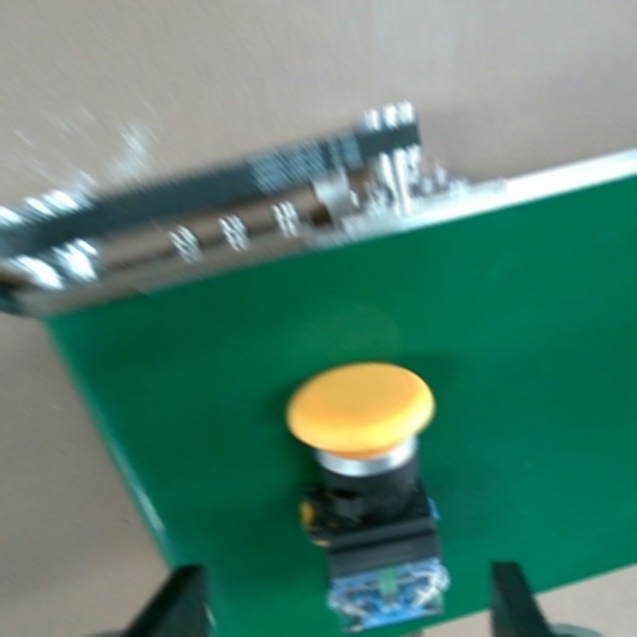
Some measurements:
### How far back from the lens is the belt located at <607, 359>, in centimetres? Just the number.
18.5

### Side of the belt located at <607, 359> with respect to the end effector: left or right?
right

